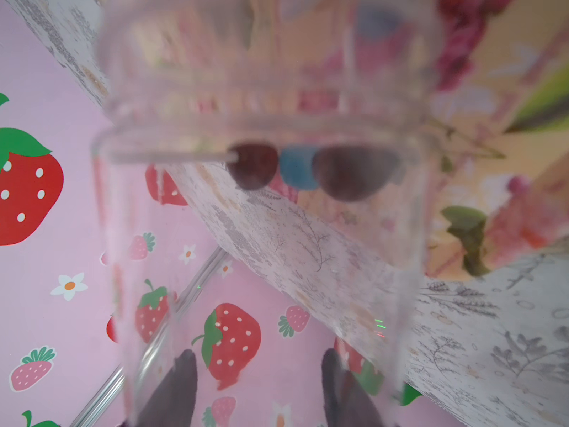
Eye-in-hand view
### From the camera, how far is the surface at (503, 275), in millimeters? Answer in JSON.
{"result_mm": 118}

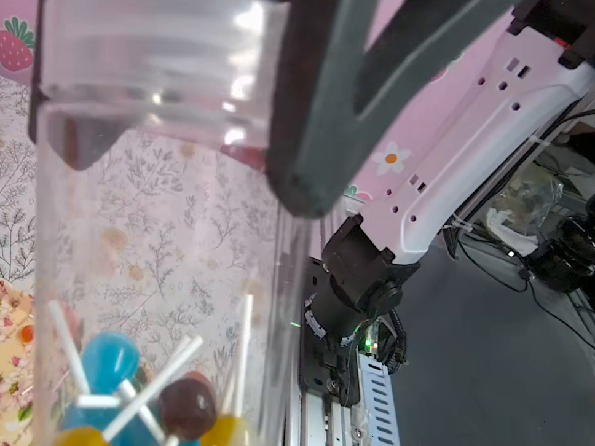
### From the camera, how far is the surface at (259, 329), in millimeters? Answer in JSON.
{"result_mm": 82}

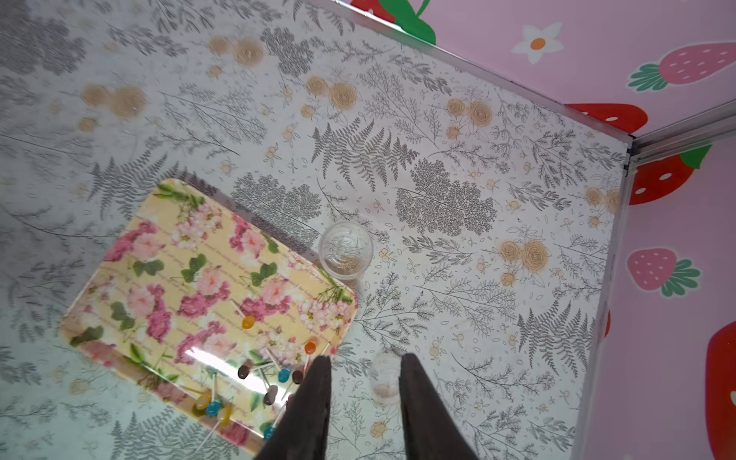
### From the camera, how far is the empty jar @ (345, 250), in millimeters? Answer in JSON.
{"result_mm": 365}

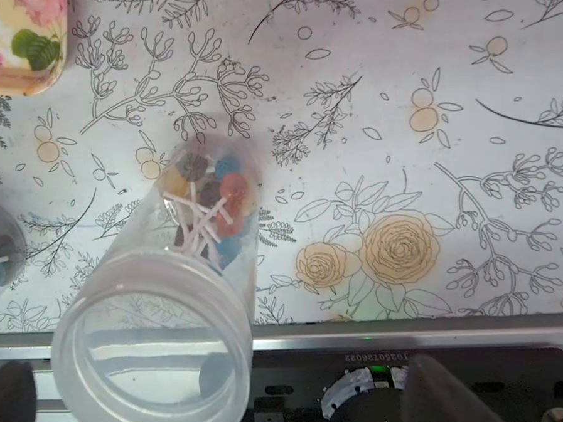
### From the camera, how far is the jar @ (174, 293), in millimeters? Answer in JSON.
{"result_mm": 122}

